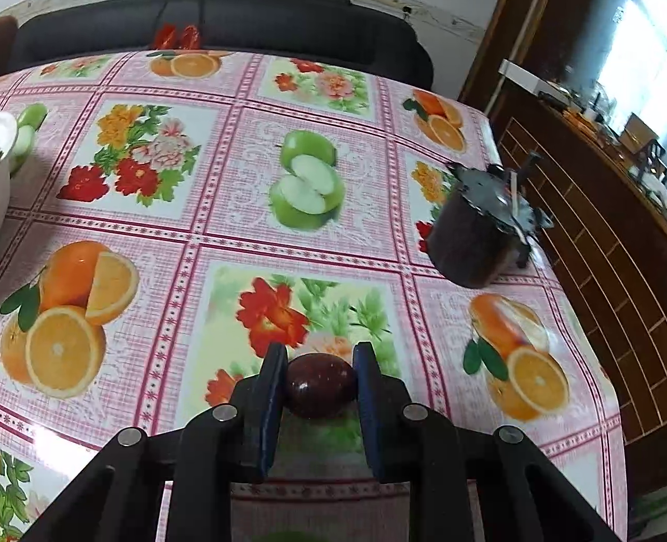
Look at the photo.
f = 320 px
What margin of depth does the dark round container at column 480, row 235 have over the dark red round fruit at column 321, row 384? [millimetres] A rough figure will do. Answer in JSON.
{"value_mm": 67}
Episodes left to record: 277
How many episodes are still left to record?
277 episodes
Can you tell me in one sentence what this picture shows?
A black two-fingered gripper is around a shiny dark red round object above a table covered with a fruit and flower print cloth, with a dark lidded pot to the right and a black seat behind.
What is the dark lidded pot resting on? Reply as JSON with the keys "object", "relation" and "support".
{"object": "dark lidded pot", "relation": "on", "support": "table with a patterned tablecloth"}
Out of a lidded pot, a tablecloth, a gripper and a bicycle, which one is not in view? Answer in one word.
Bicycle
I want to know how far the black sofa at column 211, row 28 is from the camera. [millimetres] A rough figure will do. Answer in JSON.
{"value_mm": 796}
